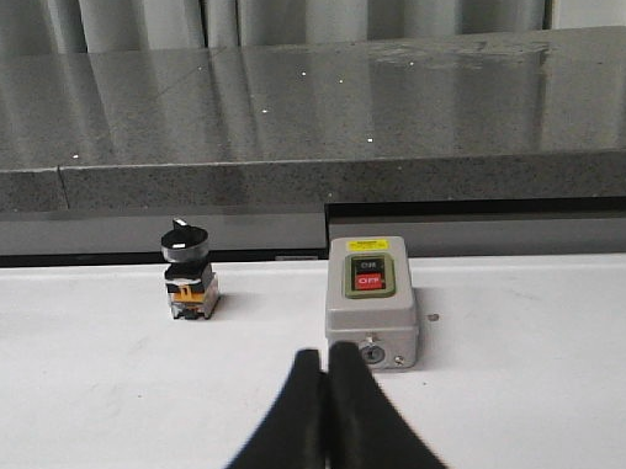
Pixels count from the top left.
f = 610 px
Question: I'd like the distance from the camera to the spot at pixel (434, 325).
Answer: Roughly 17.2 in.

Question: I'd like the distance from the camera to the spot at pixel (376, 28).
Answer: Roughly 42.4 in.

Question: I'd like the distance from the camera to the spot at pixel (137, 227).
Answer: Roughly 21.4 in.

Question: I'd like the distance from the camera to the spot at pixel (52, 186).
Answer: Roughly 20.3 in.

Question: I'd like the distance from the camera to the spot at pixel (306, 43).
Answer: Roughly 44.3 in.

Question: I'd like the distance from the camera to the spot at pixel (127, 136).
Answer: Roughly 23.1 in.

